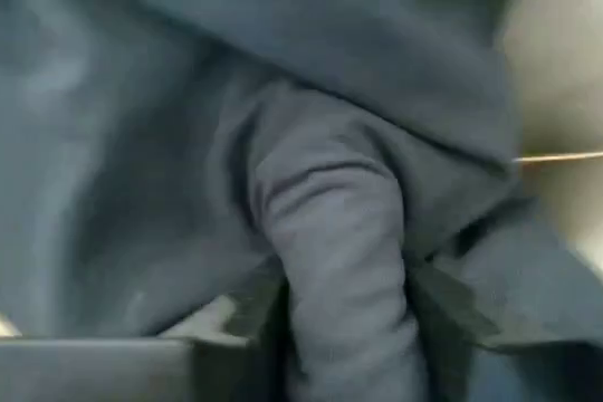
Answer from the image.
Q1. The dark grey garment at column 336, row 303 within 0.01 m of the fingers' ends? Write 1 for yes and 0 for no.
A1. 0

